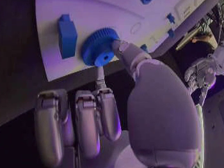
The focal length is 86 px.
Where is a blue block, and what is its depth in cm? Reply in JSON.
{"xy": [67, 35], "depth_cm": 5.0}
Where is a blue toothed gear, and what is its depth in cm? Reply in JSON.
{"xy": [98, 46], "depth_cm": 10.5}
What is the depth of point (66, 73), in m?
0.126
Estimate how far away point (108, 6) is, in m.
0.077
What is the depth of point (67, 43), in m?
0.054
